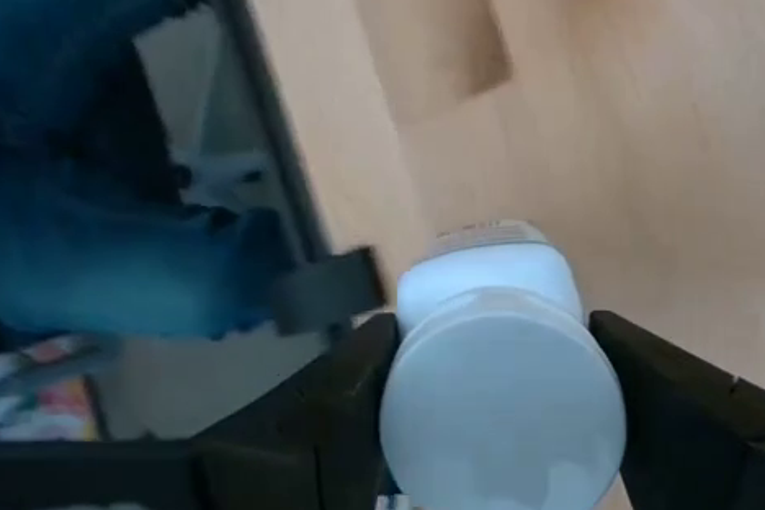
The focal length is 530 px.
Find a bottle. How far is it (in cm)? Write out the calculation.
Location: (504, 409)
Opposite edges: (389, 375), (615, 375)
Size in the image = 615 - 389 = 226 px
Actual size ≈ 3.4 cm
Distance = focal length · actual size / size in the image = 530 · 3.4 / 226 = 8.0 cm
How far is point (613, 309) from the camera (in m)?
0.171
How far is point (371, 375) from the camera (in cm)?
8.0
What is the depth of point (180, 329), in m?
0.529
